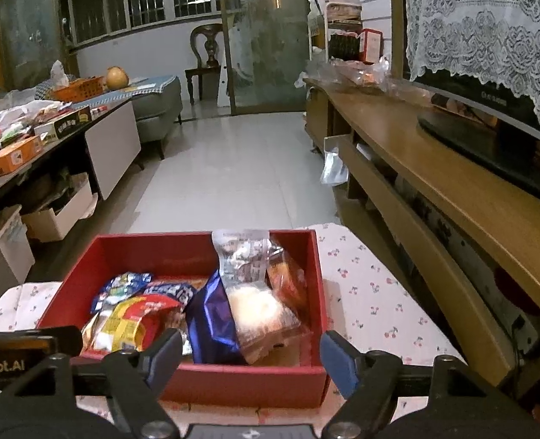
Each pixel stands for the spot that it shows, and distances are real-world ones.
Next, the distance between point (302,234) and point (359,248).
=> approximately 0.13 m
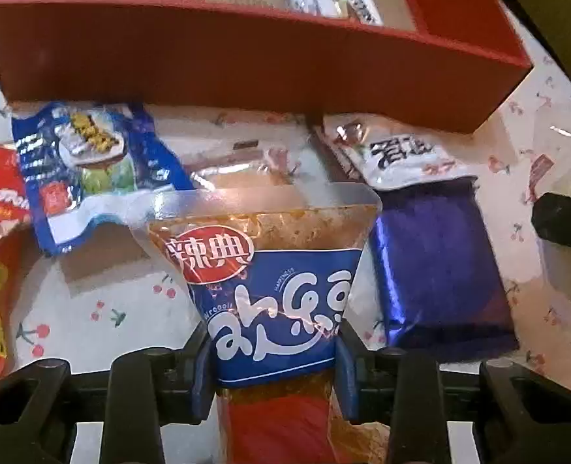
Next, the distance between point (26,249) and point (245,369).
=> approximately 0.13 m
